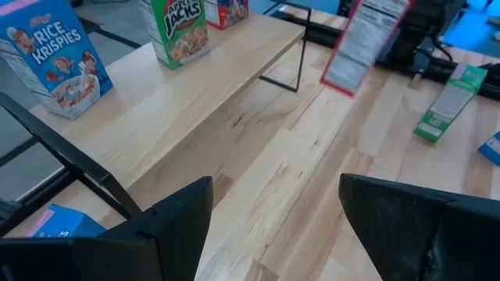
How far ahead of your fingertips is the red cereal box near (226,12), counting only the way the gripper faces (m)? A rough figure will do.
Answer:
about 0.38 metres
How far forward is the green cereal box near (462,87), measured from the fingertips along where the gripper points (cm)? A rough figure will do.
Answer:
about 30 centimetres
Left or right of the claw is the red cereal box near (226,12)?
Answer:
left
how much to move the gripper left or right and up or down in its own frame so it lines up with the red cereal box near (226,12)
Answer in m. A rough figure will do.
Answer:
left by 0.06 metres, up by 0.12 metres
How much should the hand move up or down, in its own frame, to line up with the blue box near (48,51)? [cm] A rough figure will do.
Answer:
up by 6 centimetres
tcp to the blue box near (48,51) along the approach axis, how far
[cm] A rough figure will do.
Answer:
about 17 centimetres
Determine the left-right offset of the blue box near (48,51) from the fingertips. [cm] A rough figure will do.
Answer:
left by 22 centimetres
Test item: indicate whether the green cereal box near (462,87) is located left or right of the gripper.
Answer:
right
